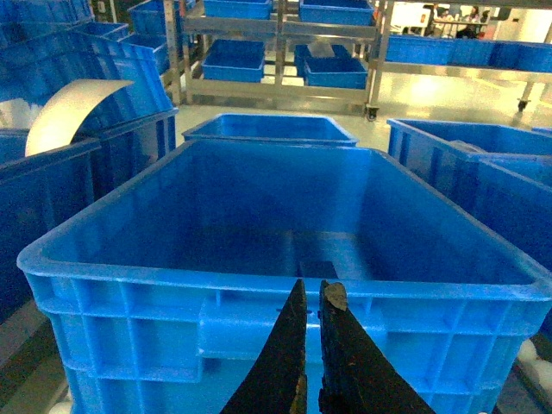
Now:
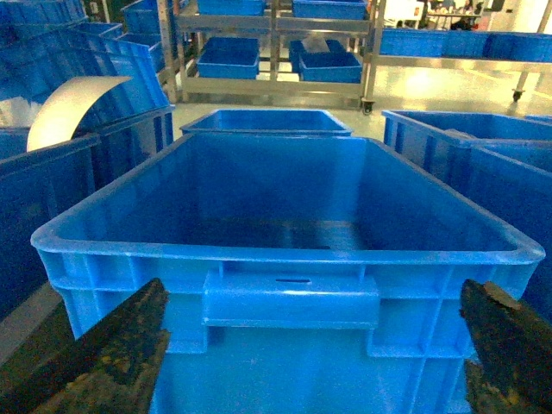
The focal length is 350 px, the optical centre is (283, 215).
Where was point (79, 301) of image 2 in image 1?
[67, 325]
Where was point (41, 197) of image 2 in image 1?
[37, 204]
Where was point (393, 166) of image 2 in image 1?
[399, 181]
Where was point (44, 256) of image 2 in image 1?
[30, 278]
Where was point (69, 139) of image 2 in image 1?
[68, 143]
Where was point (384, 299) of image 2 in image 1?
[391, 332]
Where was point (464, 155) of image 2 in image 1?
[471, 169]
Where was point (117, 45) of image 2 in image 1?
[121, 47]
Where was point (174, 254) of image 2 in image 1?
[169, 280]
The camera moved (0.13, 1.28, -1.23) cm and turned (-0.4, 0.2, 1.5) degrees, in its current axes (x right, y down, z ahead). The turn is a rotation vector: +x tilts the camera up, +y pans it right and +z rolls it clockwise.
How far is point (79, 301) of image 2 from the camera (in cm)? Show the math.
Match in image 1: (67, 325)
Lens distortion: small
Corrected for the turn = (67, 325) rotated by (0.4, -0.2, -1.5) degrees = (69, 328)
Disparity in y = 328 - 301 = 27 px
Pixels from centre = 328 - 215 = 113 px
Depth = (focal length * move down - pixels from centre * move ahead) / disparity = (350 * 1.28 - 113 * (-1.23)) / 27 = (448 - (-138.99)) / 27 = 586.99 / 27 = 21.7 cm
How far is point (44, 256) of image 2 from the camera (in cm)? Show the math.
Match in image 1: (30, 278)
Lens distortion: small
Corrected for the turn = (30, 278) rotated by (0.4, -0.2, -1.5) degrees = (30, 282)
Disparity in y = 282 - 256 = 26 px
Pixels from centre = 282 - 215 = 67 px
Depth = (focal length * move down - pixels from centre * move ahead) / disparity = (350 * 1.28 - 67 * (-1.23)) / 26 = (448 - (-82.41)) / 26 = 530.41 / 26 = 20.4 cm
